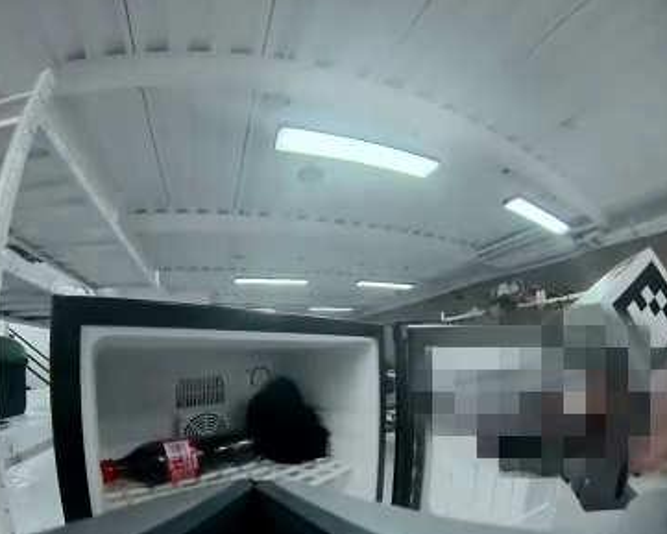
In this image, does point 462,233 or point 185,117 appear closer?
point 185,117

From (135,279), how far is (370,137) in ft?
7.110

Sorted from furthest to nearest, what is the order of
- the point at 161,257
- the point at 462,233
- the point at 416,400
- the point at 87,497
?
the point at 462,233
the point at 161,257
the point at 416,400
the point at 87,497

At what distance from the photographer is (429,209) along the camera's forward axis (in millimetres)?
3518

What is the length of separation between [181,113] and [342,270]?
3581 millimetres

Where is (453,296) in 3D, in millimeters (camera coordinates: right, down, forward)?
(2150, 456, 5091)

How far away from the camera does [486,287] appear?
15.531 ft

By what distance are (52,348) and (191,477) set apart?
0.265m

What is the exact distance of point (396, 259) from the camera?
473.3 cm

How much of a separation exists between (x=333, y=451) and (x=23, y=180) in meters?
1.267

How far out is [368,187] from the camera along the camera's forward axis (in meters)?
3.029

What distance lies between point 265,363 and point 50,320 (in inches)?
15.74

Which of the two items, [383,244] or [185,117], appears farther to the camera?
[383,244]

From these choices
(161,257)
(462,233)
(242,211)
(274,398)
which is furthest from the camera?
(462,233)

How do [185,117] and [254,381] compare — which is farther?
[185,117]

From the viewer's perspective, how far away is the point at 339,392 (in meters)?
0.424

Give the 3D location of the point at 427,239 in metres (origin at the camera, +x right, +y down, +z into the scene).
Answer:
(1.316, -0.407, 4.112)

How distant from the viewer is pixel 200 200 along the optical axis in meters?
2.791

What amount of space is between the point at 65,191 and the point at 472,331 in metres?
1.285

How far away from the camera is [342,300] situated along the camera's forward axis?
16.931 feet

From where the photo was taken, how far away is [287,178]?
2708 millimetres

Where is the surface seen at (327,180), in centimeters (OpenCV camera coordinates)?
(-3.5, -85.1, 283.6)

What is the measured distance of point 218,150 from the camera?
85.85 inches
